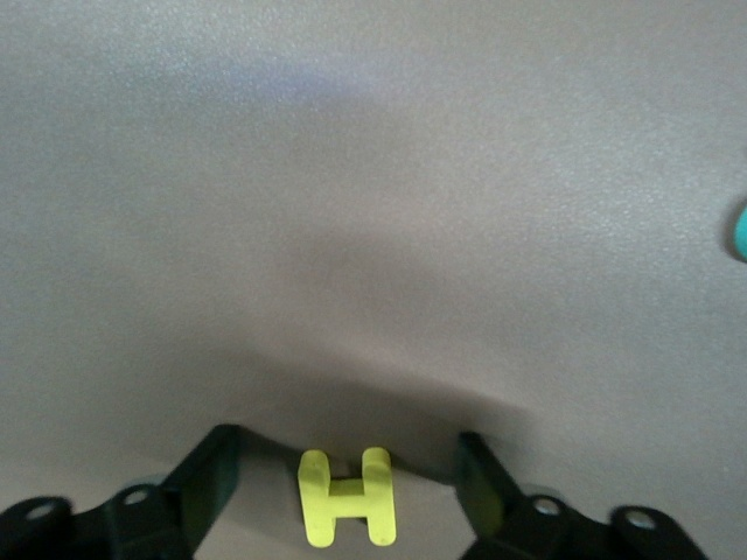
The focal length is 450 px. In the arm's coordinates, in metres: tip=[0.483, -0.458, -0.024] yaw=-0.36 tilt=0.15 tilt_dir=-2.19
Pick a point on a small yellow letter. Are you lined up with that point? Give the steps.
Small yellow letter: at (367, 496)
Spot straight below the gripper: (348, 455)
Offset right in the picture ≈ 0.009 m
Offset up in the picture ≈ 0.002 m
Picture right, in the arm's axes = (cos(yaw), sin(yaw)) = (cos(-0.36), sin(-0.36)) = (0.936, -0.352)
Picture up, in the arm's axes = (-sin(yaw), cos(yaw)) = (0.352, 0.936)
Move = offset right × picture right + offset up × picture up = 0.009 × (0.936, -0.352) + 0.002 × (0.352, 0.936) = (0.009, -0.001) m
Target = tip + move = (0.483, -0.458) + (0.009, -0.001) = (0.492, -0.459) m
Distance to move = √(0.009² + (-0.001)²) = 0.009 m
Lined up (within 0.02 m)? 0.009 < 0.02, so yes
